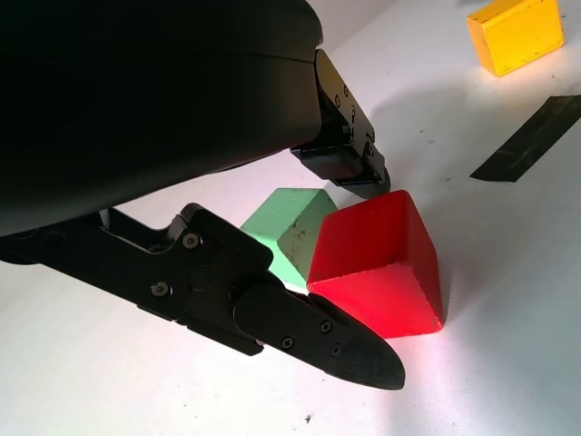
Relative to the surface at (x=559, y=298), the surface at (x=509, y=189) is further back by five centimetres.
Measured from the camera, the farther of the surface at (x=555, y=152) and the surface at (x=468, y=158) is the surface at (x=468, y=158).
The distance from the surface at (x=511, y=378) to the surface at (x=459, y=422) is three centimetres.
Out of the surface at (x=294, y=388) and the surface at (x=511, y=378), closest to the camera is the surface at (x=511, y=378).
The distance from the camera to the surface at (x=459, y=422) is thirteen centimetres.
